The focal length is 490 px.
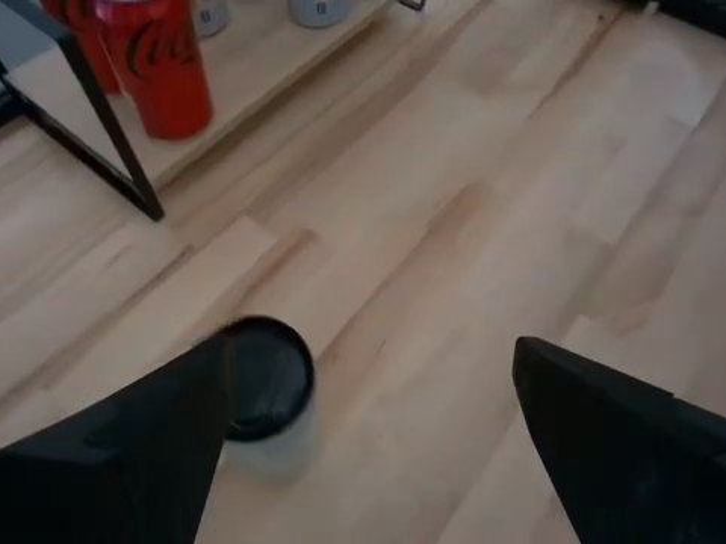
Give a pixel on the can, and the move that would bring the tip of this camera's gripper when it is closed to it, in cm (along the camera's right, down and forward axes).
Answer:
[265,384], offset (-4.6, 2.7, 9.5)

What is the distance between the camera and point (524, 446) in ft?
1.163

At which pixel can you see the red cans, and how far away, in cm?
(164,68), 33.4 cm

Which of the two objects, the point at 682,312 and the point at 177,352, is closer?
the point at 177,352

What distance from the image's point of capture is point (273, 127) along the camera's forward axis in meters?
0.474

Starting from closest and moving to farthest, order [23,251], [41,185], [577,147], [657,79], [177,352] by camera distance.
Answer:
1. [177,352]
2. [23,251]
3. [41,185]
4. [577,147]
5. [657,79]

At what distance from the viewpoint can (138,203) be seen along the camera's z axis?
0.414m

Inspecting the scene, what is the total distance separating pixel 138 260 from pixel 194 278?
51 mm

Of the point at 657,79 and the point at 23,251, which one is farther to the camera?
the point at 657,79

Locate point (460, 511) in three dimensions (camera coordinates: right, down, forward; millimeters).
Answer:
(65, 162, 331)

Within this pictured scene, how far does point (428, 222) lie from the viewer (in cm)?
43.8

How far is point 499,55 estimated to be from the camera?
55.2 cm

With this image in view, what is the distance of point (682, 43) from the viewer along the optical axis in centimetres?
58.8

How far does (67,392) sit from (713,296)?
0.522m

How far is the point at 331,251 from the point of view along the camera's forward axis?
416mm

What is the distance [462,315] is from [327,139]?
0.212 meters

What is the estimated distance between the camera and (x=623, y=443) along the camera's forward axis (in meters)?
0.078

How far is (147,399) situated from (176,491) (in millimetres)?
14

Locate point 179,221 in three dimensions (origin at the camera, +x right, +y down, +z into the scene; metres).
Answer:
(-0.159, -0.044, 0.417)
